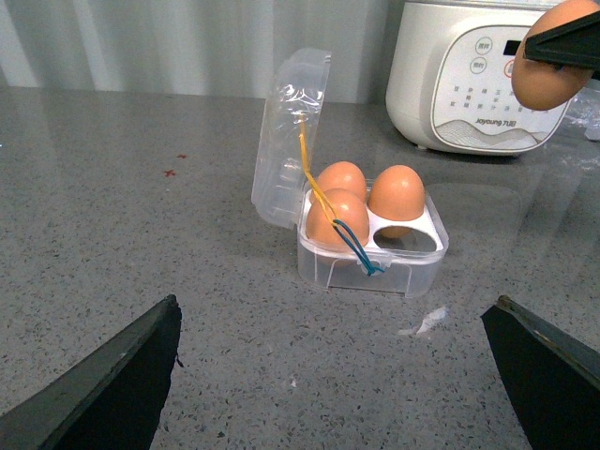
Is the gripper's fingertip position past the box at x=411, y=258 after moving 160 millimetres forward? Yes
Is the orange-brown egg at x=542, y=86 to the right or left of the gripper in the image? Right
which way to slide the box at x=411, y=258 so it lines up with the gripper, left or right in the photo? Left
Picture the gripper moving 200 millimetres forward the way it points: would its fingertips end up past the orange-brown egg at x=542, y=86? Yes
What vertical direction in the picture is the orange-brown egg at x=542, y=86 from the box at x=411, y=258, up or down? Up
